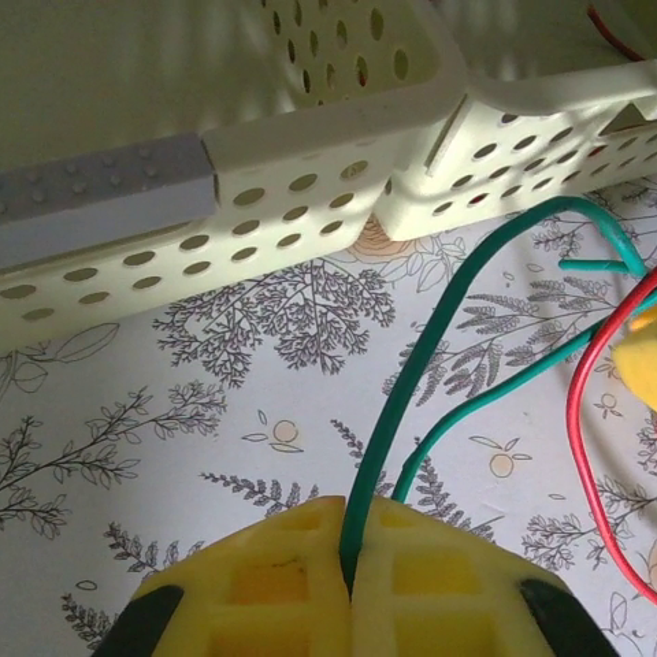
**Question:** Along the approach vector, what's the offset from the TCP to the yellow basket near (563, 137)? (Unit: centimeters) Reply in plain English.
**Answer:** Measured along the approach axis, the fingertips are short of the yellow basket near (563, 137) by 10.7 centimeters.

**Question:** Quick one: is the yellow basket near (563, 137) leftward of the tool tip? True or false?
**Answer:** false

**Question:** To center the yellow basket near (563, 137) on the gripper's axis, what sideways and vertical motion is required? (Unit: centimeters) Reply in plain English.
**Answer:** To center the yellow basket near (563, 137) on the tool axis, the gripper moves 6.8 centimeters to the right and 5.3 centimeters up.

